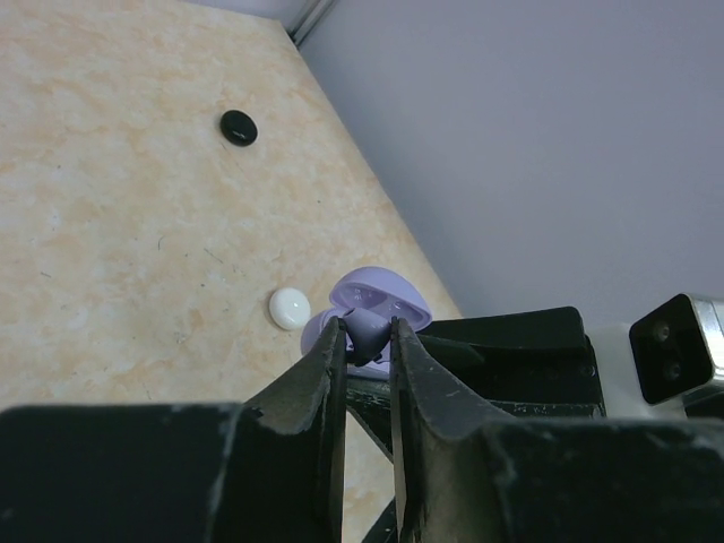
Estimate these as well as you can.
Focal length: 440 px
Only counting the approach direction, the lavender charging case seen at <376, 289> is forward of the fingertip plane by 2.5 cm.
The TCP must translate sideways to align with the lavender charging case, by 0.2 cm to the right.
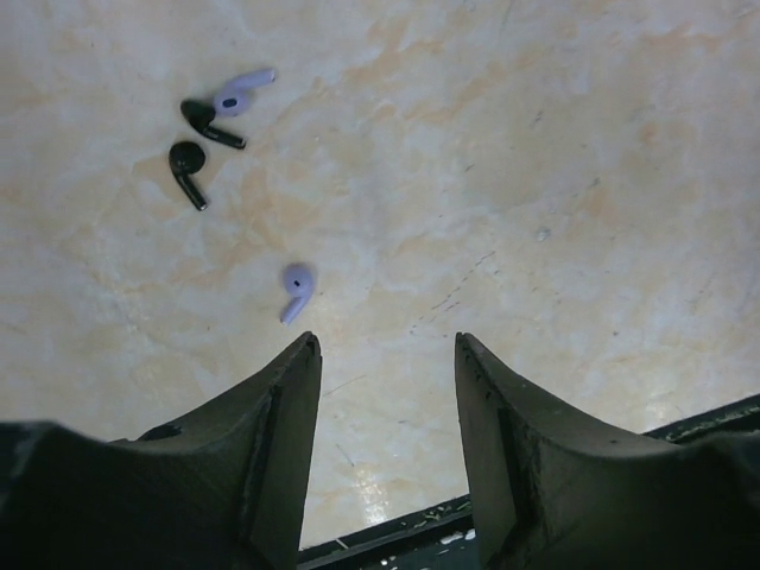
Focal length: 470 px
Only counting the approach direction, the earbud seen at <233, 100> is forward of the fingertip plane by 12.0 cm.
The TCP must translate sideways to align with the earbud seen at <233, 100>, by 7.2 cm to the left.
